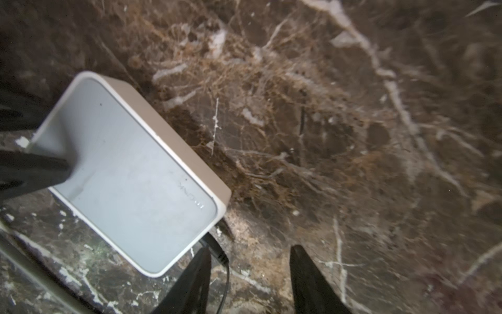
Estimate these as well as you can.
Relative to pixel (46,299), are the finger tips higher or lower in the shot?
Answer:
The finger tips are higher in the shot.
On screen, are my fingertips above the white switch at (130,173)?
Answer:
No.
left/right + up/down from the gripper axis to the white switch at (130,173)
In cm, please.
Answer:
To center the white switch at (130,173) on the tool axis, the gripper moves 6.7 centimetres left and 3.5 centimetres up.
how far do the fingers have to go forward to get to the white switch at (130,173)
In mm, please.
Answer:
Close to 23 millimetres.
